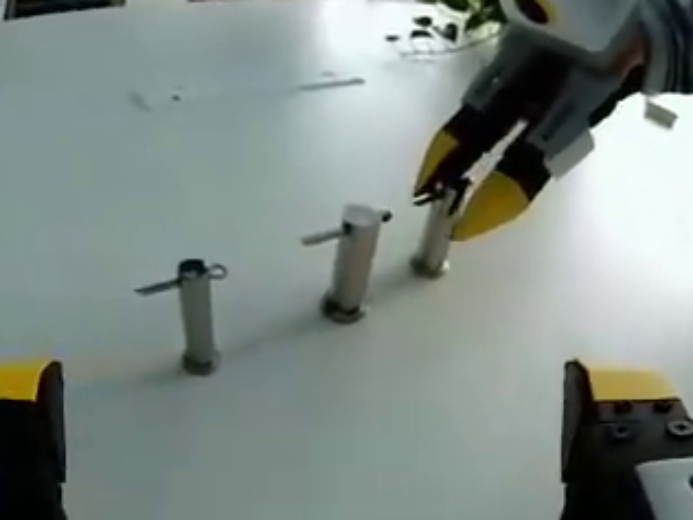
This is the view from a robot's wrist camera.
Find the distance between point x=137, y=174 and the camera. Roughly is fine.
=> 33 centimetres.
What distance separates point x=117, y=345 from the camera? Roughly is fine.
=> 21 centimetres.
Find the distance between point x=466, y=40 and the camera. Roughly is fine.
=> 89 centimetres.
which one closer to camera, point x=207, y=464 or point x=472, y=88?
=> Point x=207, y=464.
